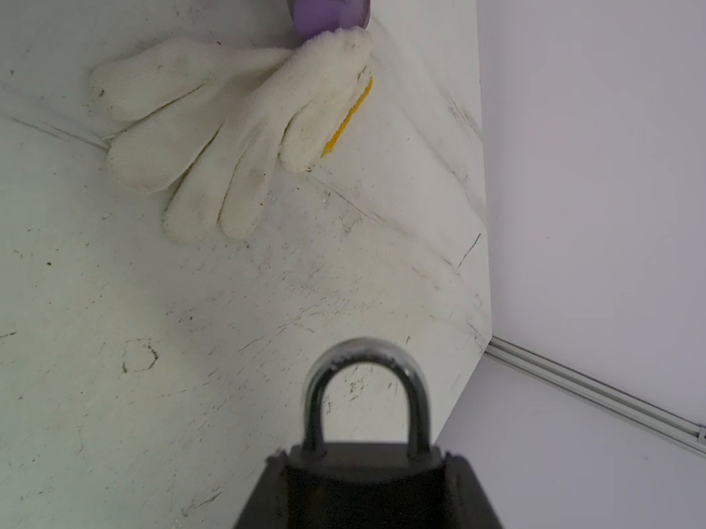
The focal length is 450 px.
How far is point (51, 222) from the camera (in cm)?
20.7
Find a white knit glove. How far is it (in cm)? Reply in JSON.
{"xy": [228, 103], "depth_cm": 25.1}
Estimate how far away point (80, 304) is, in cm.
22.7
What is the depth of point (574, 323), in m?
0.73
